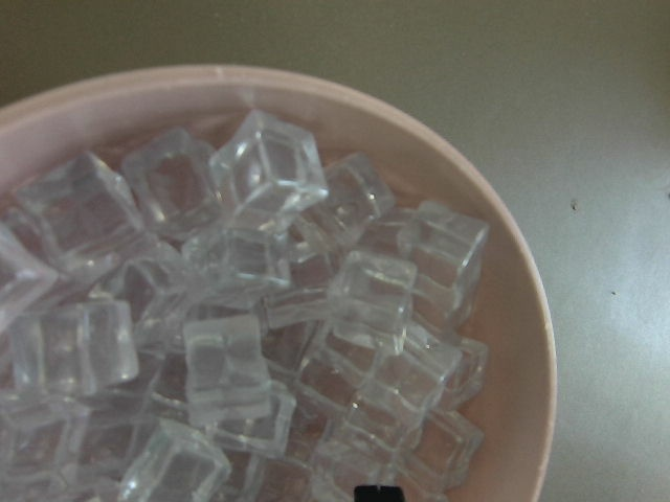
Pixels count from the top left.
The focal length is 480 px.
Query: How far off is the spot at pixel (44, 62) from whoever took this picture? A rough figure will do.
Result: Depth: 17 centimetres.
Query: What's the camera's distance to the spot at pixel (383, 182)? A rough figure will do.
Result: The depth is 14 centimetres.
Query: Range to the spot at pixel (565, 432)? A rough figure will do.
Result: Around 33 centimetres.
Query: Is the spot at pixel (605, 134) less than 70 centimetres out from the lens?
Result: yes
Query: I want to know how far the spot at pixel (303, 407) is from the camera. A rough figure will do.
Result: Maybe 17 centimetres.
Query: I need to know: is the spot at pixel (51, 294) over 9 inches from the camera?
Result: no
